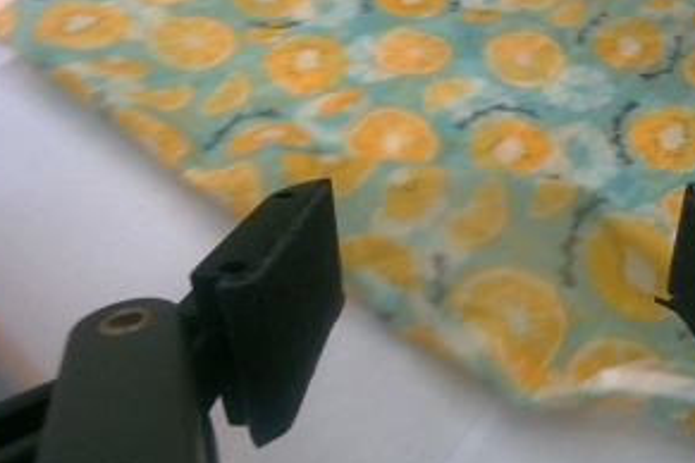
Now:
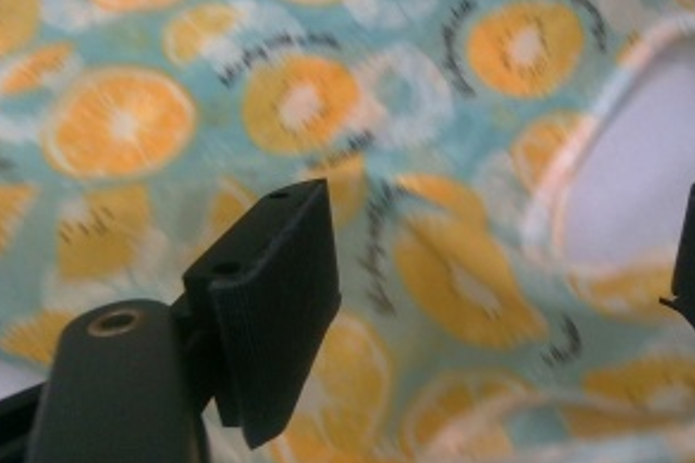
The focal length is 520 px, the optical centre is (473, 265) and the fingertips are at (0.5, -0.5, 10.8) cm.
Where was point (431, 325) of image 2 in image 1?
[599, 298]
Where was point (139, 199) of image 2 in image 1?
[435, 175]
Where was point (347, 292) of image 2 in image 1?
[545, 267]
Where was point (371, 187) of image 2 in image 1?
[582, 195]
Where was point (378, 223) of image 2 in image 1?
[580, 220]
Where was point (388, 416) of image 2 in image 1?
[560, 354]
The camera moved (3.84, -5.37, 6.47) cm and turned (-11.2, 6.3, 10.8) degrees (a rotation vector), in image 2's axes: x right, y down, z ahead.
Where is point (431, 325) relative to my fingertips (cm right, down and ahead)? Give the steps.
Match in image 1: (599, 298)
Lens distortion: small
With the camera's turn undone = (599, 298) rotated by (11.2, -6.3, -10.8) degrees = (535, 178)
Disparity in y = 178 − 325 = -147 px
Pixels from centre = 178 − 265 = -87 px
Depth = (focal length × move down − pixels from centre × move ahead) ÷ disparity = (520 × (-5.37) − (-87) × 6.47) ÷ (-147) = (-2792.4 − (-562.89)) ÷ (-147) = -2229.51 ÷ (-147) = 15.2 cm
Right of the camera = (x − centre x) × depth ÷ focal length = (431 − 473) × 15.2 ÷ 520 = -1.2 cm
Down from the camera = (y − centre y) × depth ÷ focal length = (325 − 265) × 15.2 ÷ 520 = 1.8 cm
Offset = (right, down, depth) − fingertips = (-1.2, 1.8, 15.2) − (0.5, -0.5, 10.8) = (-1.7, 2.3, 4.4) cm
Between the fingers? no
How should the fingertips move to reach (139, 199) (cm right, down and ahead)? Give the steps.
Match in image 1: (435, 175)
Lens distortion: small
With the camera's turn undone = (435, 175) rotated by (11.2, -6.3, -10.8) degrees = (346, 78)
Disparity in x = 346 − 139 = 207 px
Pixels from centre = 346 − 473 = -127 px
Depth = (focal length × move right − pixels from centre × move ahead) ÷ disparity = (520 × 3.84 − (-127) × 6.47) ÷ 207 = (1996.8 − (-821.69)) ÷ 207 = 2818.49 ÷ 207 = 13.6 cm
Right of the camera = (x − centre x) × depth ÷ focal length = (139 − 473) × 13.6 ÷ 520 = -8.7 cm
Down from the camera = (y − centre y) × depth ÷ focal length = (199 − 265) × 13.6 ÷ 520 = -1.7 cm
Offset = (right, down, depth) − fingertips = (-8.7, -1.7, 13.6) − (0.5, -0.5, 10.8) = (-9.2, -1.2, 2.8) cm
Between the fingers? no
